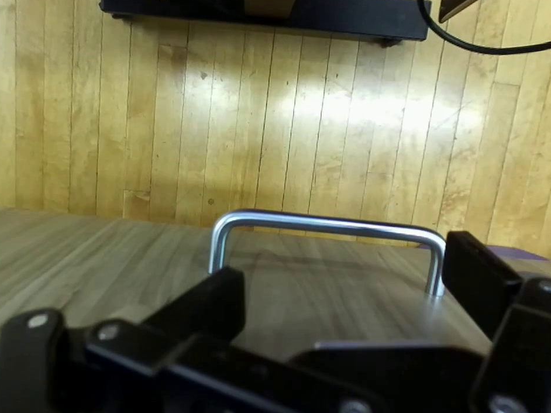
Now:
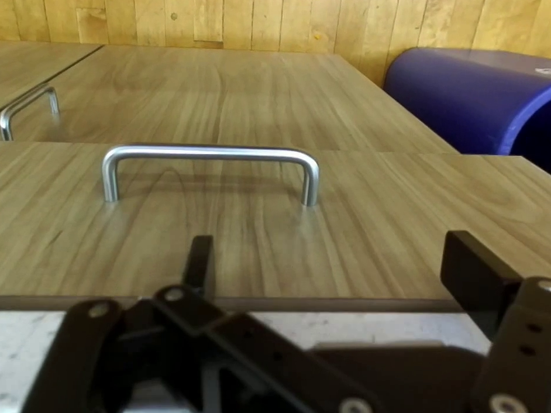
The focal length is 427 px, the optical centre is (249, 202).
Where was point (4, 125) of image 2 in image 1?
hidden
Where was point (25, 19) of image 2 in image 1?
[77, 196]
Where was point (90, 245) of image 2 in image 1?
out of view
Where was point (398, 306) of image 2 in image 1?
out of view
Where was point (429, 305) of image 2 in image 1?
out of view
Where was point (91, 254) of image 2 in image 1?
out of view
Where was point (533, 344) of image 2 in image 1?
on the gripper
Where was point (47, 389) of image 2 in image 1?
on the gripper
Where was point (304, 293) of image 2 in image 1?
out of view
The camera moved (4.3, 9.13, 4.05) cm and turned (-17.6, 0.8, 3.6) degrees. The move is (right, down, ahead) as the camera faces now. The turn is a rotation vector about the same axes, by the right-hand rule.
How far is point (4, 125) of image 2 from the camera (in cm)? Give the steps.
Match in image 1: hidden, so can't triangulate
Depth ~ 32.8 cm
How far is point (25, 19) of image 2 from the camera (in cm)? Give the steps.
Match in image 1: (77, 196)
Lens distortion: small
With the camera's turn undone = (77, 196) rotated by (17.6, -0.8, -3.6) degrees = (57, 72)
Parallax in y = 72 - 19 = 53 px
Pixels from centre = 72 - 202 = -130 px
Depth = (focal length * move down - pixels from centre * move ahead) / parallax = (427 * 9.13 - (-130) * 4.05) / 53 = (3898.51 - (-526.5)) / 53 = 4425.01 / 53 = 83.5 cm
